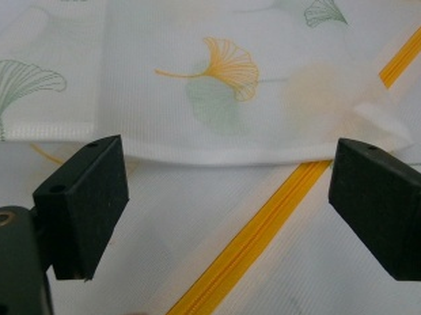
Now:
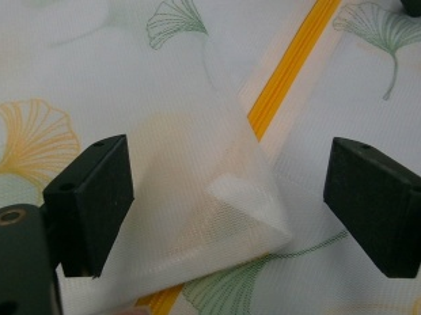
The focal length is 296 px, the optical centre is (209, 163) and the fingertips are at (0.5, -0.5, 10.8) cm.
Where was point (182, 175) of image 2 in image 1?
[332, 99]
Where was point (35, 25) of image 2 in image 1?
out of view
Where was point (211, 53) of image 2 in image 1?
[349, 36]
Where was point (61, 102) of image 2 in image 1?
[244, 46]
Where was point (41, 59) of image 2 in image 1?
[230, 18]
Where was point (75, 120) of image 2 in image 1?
[254, 57]
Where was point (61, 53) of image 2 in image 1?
[243, 17]
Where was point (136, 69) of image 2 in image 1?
[297, 36]
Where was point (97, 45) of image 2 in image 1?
[268, 17]
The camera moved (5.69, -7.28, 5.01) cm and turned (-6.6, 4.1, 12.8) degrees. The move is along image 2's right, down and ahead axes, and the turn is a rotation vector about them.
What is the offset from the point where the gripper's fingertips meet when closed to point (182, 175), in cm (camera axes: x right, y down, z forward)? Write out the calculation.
In image 1: (332, 99)
Lens distortion: small
Without the rotation = (332, 99) rotated by (6.6, -4.1, -12.8) degrees = (291, 41)
Parallax in y = 41 − 175 = -134 px
Pixels from centre = 41 − 163 = -122 px
Depth = (focal length × move down − pixels from centre × move ahead) / parallax = (296 × (-7.28) − (-122) × 5.01) / (-134) = (-2154.88 − (-611.22)) / (-134) = -1543.66 / (-134) = 11.5 cm
Right of the camera = (x − centre x) × depth / focal length = (182 − 209) × 11.5 / 296 = -1.0 cm
Down from the camera = (y − centre y) × depth / focal length = (175 − 163) × 11.5 / 296 = 0.5 cm
From the fingertips = (right, down, depth) − fingertips = (-1.0, 0.5, 11.5) − (0.5, -0.5, 10.8) = (-1.5, 1.0, 0.7) cm
Between the fingers? maybe
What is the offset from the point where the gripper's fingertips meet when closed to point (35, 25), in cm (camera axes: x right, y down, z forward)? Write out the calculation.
In image 1: out of view, so can't triangulate
Depth by eye ≈ 15.2 cm
Right of the camera = (x − centre x) × depth / focal length = (35 − 209) × 15.2 / 296 = -8.9 cm
Down from the camera = (y − centre y) × depth / focal length = (25 − 163) × 15.2 / 296 = -7.1 cm
From the fingertips = (right, down, depth) − fingertips = (-8.9, -7.1, 15.2) − (0.5, -0.5, 10.8) = (-9.4, -6.6, 4.4) cm
Between the fingers? no
